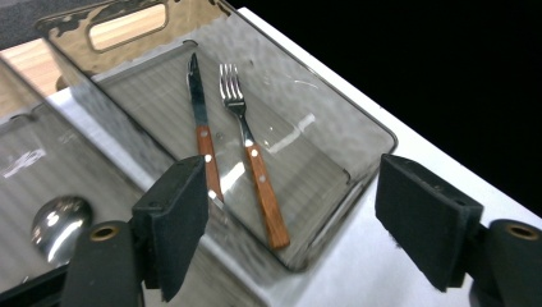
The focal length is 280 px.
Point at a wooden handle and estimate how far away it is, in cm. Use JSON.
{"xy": [275, 227], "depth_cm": 24.2}
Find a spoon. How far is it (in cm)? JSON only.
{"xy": [63, 218], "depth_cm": 20.2}
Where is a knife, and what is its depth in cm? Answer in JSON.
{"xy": [198, 104], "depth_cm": 28.8}
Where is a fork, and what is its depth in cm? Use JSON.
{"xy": [230, 86], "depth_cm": 32.0}
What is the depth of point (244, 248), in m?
0.18
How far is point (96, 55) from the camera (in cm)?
25.8
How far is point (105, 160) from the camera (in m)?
0.17
